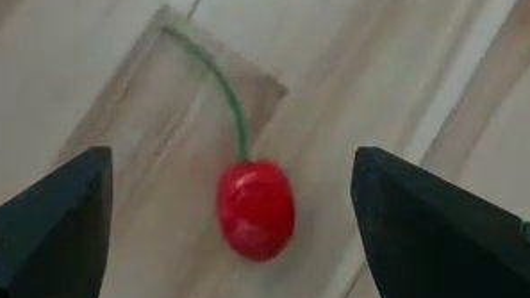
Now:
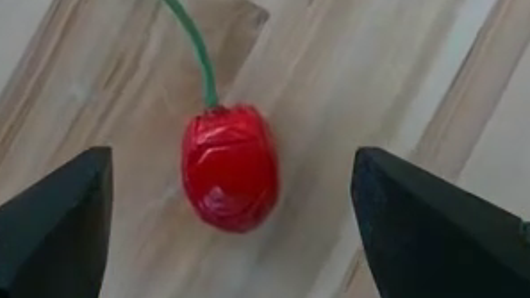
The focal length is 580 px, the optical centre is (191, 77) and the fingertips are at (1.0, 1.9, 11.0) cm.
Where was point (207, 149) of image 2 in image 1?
[237, 190]
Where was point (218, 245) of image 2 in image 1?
[236, 274]
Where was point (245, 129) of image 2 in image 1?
[269, 176]
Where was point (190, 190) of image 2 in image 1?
[219, 223]
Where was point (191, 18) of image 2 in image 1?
[230, 85]
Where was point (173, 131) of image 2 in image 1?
[207, 178]
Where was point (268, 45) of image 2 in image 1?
[286, 115]
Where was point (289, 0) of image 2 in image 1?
[305, 81]
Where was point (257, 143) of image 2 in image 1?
[279, 187]
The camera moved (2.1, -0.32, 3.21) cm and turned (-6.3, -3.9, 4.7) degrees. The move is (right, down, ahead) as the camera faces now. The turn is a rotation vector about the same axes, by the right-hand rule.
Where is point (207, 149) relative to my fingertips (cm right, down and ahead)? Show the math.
Match in image 1: (237, 190)
Lens distortion: small
With the camera's turn undone = (237, 190) rotated by (6.3, 3.9, -4.7) degrees = (282, 120)
Shift in x = 282 - 207 = 75 px
Pixels from centre = 282 - 191 = 91 px
Depth = (focal length * move right - pixels from centre * move ahead) / shift = (580 * 2.1 - 91 * 3.21) / 75 = (1218 - 292.11) / 75 = 925.89 / 75 = 12.3 cm
Right of the camera = (x - centre x) * depth / focal length = (207 - 191) * 12.3 / 580 = 0.3 cm
Down from the camera = (y - centre y) * depth / focal length = (149 - 77) * 12.3 / 580 = 1.5 cm
From the fingertips = (right, down, depth) - fingertips = (0.3, 1.5, 12.3) - (1.0, 1.9, 11.0) = (-0.7, -0.4, 1.3) cm
Between the fingers? maybe
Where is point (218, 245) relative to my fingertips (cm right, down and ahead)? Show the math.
Match in image 1: (236, 274)
Lens distortion: small
With the camera's turn undone = (236, 274) rotated by (6.3, 3.9, -4.7) degrees = (287, 201)
Shift in x = 287 - 218 = 69 px
Pixels from centre = 287 - 191 = 96 px
Depth = (focal length * move right - pixels from centre * move ahead) / shift = (580 * 2.1 - 96 * 3.21) / 69 = (1218 - 308.16) / 69 = 909.84 / 69 = 13.2 cm
Right of the camera = (x - centre x) * depth / focal length = (218 - 191) * 13.2 / 580 = 0.6 cm
Down from the camera = (y - centre y) * depth / focal length = (245 - 77) * 13.2 / 580 = 3.8 cm
From the fingertips = (right, down, depth) - fingertips = (0.6, 3.8, 13.2) - (1.0, 1.9, 11.0) = (-0.4, 1.9, 2.2) cm
Between the fingers? no
